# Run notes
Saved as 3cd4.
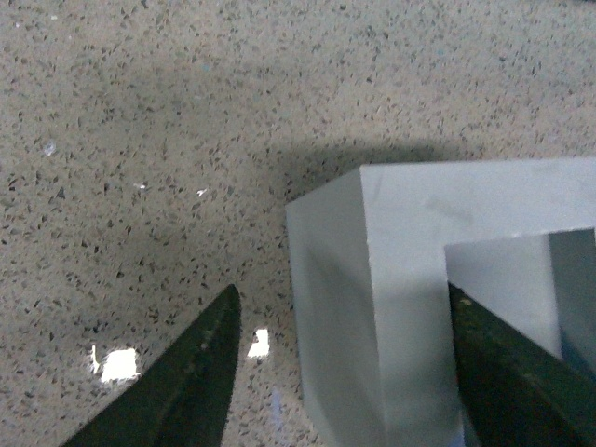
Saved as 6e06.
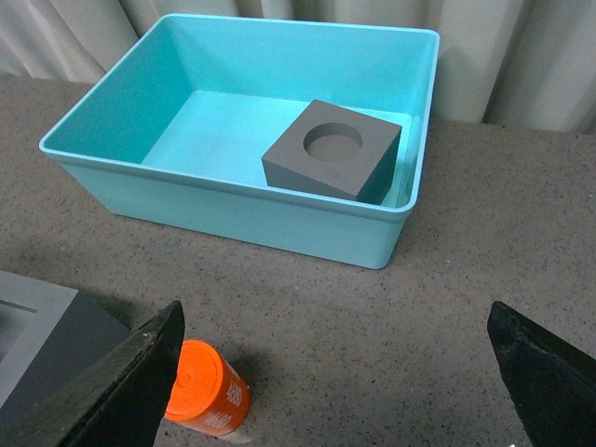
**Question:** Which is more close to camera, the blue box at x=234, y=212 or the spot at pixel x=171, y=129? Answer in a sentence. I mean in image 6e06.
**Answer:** The closer one is the blue box at x=234, y=212.

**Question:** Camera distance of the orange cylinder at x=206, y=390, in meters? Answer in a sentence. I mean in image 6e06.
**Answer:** The depth is 0.209 metres.

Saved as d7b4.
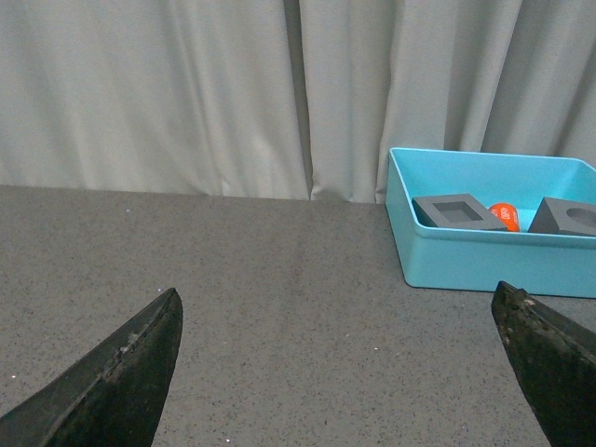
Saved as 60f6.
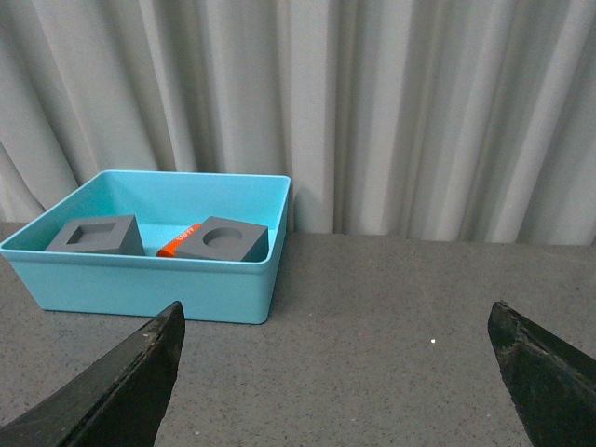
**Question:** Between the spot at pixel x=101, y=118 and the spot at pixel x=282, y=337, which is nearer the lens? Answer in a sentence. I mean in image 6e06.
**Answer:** The spot at pixel x=282, y=337 is closest.

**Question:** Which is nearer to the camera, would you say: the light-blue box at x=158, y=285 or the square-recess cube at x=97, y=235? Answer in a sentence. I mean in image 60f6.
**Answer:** The light-blue box sits closer.

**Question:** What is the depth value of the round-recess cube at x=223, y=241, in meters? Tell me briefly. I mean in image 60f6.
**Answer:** 0.492 metres from the camera.

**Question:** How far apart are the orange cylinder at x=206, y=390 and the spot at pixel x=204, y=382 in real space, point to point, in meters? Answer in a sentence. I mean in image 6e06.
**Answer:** I get 0.005 metres.

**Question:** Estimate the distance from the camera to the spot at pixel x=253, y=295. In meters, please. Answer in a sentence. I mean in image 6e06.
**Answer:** It's about 0.328 metres away.

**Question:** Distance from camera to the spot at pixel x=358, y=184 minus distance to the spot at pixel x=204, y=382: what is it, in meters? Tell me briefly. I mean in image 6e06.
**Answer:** Roughly 0.075 metres farther from the camera.

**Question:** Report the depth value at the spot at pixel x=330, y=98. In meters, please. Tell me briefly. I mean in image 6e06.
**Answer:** Somewhere near 0.459 metres.

